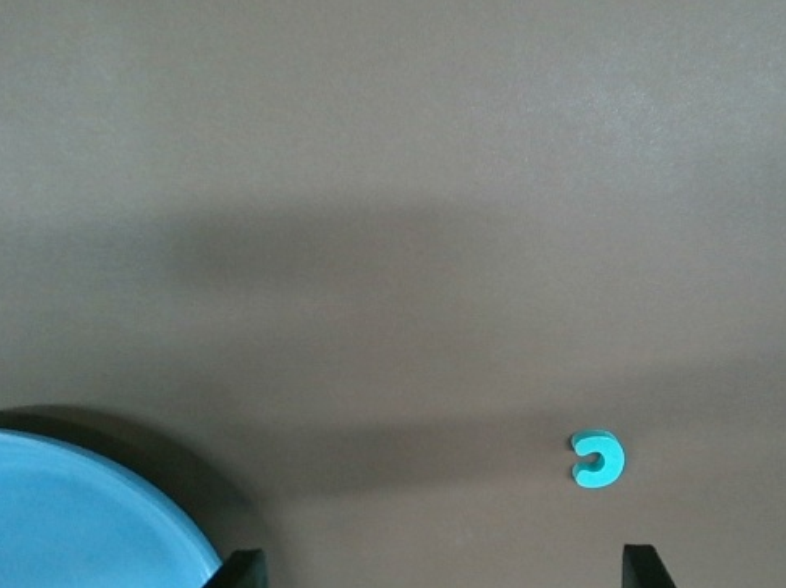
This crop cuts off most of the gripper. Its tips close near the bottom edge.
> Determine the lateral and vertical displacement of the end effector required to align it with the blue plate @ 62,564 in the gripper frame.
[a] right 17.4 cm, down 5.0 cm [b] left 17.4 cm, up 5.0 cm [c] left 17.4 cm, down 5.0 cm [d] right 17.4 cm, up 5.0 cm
c
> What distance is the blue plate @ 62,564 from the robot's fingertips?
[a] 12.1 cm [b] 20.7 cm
b
